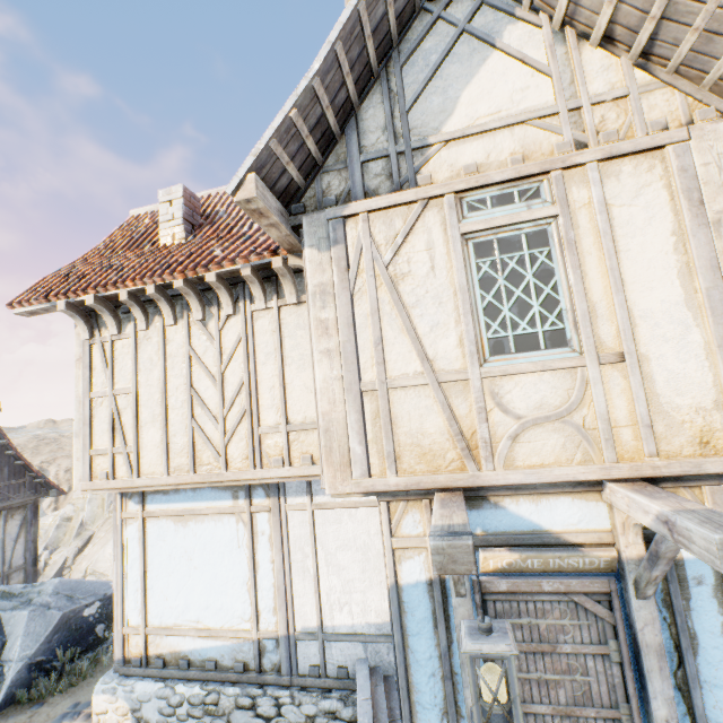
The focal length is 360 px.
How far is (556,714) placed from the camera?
10.3ft

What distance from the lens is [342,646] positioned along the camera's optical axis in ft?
16.8

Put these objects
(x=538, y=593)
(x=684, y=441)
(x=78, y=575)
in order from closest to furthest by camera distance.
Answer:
(x=684, y=441) < (x=538, y=593) < (x=78, y=575)

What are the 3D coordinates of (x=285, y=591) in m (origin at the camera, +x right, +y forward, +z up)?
(-1.13, 5.36, -3.41)

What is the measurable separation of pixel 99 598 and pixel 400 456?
975 centimetres

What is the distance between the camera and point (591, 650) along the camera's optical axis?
312 centimetres

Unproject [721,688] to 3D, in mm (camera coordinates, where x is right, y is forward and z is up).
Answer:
(2932, 2945, -2665)

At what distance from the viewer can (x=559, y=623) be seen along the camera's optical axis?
10.5ft

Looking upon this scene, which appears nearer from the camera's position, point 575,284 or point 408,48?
point 575,284

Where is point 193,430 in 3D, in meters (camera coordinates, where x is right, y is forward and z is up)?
(-2.49, 5.36, -1.03)

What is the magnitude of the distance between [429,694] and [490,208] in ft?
15.5

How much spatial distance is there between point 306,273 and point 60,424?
3262 inches

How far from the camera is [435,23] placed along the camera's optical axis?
13.7 ft

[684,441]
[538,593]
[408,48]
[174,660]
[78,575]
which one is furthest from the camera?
[78,575]

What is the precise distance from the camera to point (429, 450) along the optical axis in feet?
11.4

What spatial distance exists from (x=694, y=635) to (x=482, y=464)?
84.7 inches

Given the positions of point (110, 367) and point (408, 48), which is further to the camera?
point (110, 367)

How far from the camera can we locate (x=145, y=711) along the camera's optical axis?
17.9 feet

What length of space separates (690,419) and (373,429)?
2.71 metres

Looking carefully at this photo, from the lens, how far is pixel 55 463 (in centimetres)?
4453

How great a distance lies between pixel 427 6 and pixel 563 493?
18.1 feet

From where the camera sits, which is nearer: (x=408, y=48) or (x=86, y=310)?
(x=408, y=48)

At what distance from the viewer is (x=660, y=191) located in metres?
3.27
